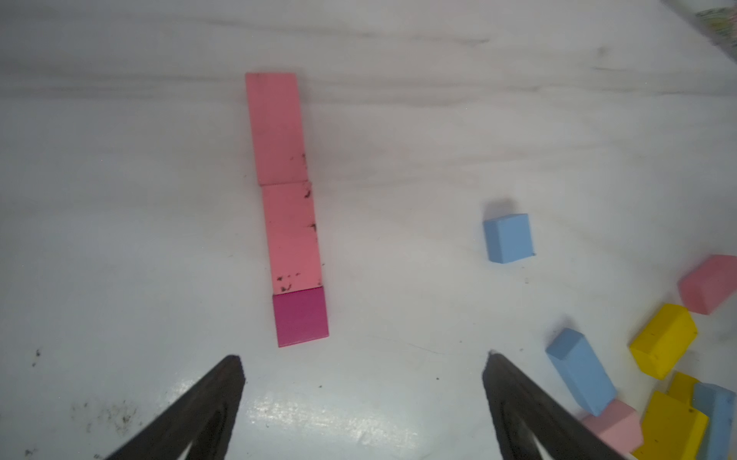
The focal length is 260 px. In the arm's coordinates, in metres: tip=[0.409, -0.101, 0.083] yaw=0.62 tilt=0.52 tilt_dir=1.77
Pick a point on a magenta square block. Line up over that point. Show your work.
Magenta square block: pixel (301, 316)
Where the gripper would land: (338, 305)
Gap right in the image ~ -0.024 m
Gap up in the image ~ 0.000 m
Image right, in the arm's axes = (cos(yaw), sin(yaw)) = (cos(0.62), sin(0.62)) = (0.814, 0.581)
Image up, in the arm's axes = (-sin(yaw), cos(yaw)) = (-0.581, 0.814)
Move = gap right * image right + gap up * image up = -0.024 * (0.814, 0.581) + 0.000 * (-0.581, 0.814) = (-0.020, -0.014) m
Goal = tip + move = (0.409, -0.101) + (-0.020, -0.014) = (0.389, -0.115) m
Length of the move = sqrt((-0.020)**2 + (-0.014)**2) = 0.024 m
Lined up to begin with (within 0.02 m)? 0.024 >= 0.02, so no
